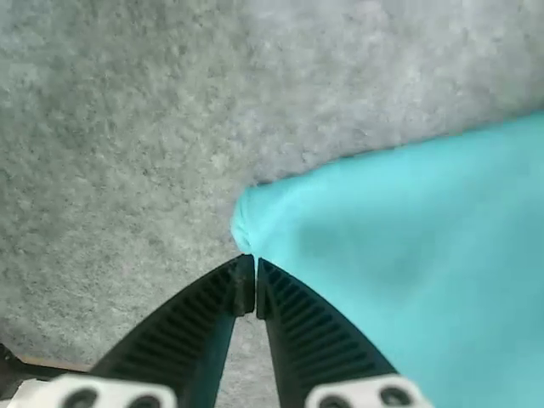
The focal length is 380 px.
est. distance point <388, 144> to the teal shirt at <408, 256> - 5.6 cm
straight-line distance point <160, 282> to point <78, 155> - 7.3 cm
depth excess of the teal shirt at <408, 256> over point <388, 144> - 2.5 cm
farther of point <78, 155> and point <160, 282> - Point <160, 282>
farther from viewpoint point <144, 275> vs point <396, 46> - Point <144, 275>
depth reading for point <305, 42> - 13.5 cm
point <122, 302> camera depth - 20.5 cm
